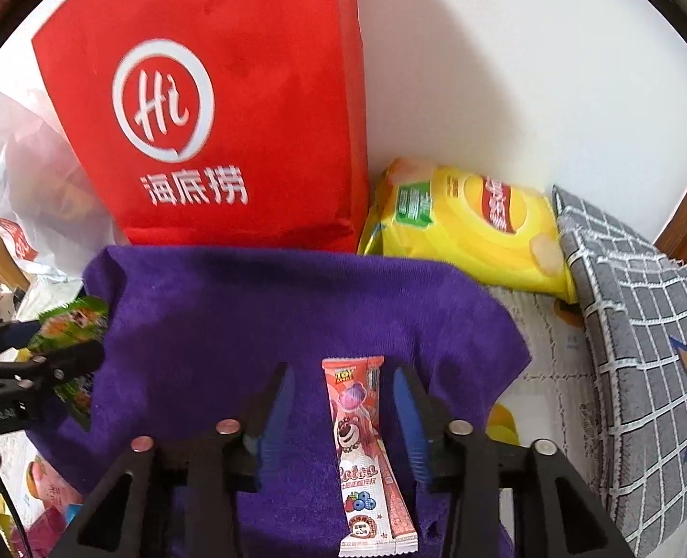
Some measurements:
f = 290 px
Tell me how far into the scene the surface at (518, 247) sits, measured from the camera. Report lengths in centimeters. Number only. 20.0
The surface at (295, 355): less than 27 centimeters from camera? Yes
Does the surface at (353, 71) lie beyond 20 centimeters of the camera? No
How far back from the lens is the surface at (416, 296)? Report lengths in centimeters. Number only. 19.3
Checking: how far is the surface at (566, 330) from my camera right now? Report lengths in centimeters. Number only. 18.6
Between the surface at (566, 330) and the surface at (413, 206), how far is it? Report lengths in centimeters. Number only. 16.0
